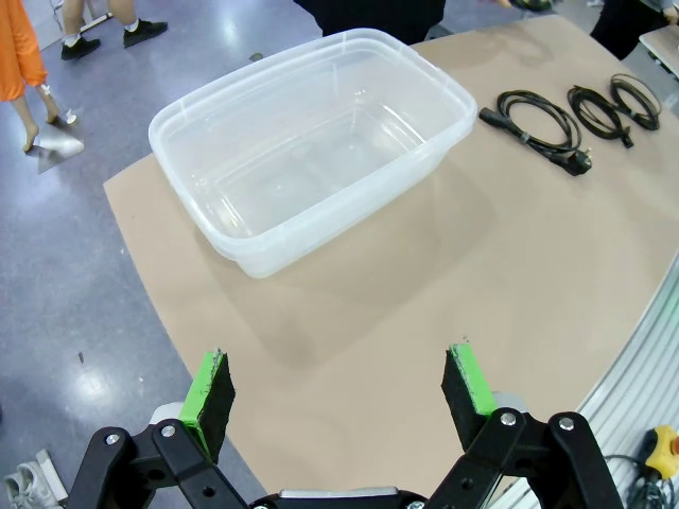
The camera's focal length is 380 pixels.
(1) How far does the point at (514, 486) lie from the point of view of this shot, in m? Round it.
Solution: 0.46 meters
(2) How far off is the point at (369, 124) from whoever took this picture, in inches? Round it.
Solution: 20 inches
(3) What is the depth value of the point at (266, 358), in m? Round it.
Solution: 0.38 meters
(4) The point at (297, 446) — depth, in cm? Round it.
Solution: 35 centimeters
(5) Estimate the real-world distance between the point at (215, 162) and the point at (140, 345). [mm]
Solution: 1055 millimeters
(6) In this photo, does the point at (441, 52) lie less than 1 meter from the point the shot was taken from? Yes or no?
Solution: yes
